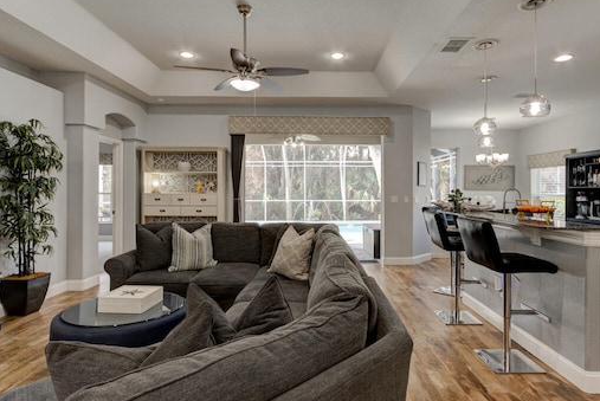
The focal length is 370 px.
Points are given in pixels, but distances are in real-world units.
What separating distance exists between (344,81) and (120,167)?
371 centimetres

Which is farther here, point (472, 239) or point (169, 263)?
point (169, 263)

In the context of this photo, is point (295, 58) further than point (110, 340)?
Yes

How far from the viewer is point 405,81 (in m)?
4.54

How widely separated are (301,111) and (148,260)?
3469 mm

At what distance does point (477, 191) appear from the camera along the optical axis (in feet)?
26.1

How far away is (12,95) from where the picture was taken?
3.93 meters

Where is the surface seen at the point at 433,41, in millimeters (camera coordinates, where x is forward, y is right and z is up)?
(3309, 1233, 1461)

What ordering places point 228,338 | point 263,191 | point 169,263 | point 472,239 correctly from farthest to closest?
point 263,191 > point 169,263 > point 472,239 > point 228,338

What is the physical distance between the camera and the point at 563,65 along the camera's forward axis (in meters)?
3.87

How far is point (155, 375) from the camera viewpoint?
31.5 inches

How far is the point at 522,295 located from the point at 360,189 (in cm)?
533

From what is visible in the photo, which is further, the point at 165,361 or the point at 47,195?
the point at 47,195

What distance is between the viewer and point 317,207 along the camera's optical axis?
8.22 metres

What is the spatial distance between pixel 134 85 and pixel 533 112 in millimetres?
4721

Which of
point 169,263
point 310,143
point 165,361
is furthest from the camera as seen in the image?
point 310,143

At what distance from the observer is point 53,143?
4.24 metres

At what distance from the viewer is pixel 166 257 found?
3.78 m

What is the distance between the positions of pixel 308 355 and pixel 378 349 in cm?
26

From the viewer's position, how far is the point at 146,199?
5.99m

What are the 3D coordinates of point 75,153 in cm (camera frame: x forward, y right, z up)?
(472, -274, 59)

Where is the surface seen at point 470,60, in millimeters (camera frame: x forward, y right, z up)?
(3750, 1785, 1462)

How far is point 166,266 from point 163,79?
10.1 ft
